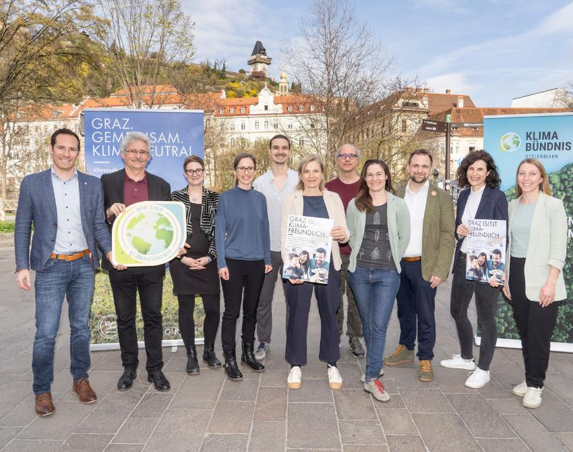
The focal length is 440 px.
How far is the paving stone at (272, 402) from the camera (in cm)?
361.5
